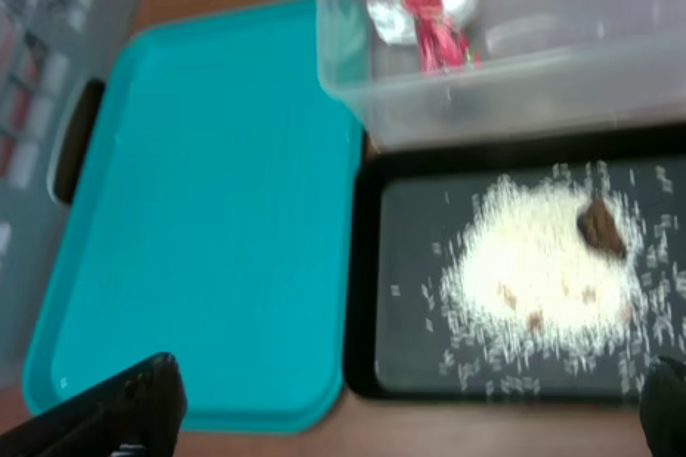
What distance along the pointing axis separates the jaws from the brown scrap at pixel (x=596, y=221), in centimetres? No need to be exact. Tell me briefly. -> About 24cm along the axis.
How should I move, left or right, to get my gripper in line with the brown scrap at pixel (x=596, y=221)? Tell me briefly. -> For the brown scrap at pixel (x=596, y=221), it's right.
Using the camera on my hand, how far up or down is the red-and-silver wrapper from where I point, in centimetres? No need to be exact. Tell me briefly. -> 5cm up in the tool frame.
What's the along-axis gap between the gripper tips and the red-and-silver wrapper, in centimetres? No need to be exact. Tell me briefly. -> Close to 37cm.
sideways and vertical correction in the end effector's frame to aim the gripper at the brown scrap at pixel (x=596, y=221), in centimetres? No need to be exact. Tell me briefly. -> The gripper should go 14cm right and 9cm down.
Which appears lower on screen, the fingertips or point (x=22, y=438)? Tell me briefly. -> Point (x=22, y=438) is lower in the image.
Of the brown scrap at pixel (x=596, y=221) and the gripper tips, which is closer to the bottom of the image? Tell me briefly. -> The gripper tips are closer to the bottom edge than the brown scrap at pixel (x=596, y=221).
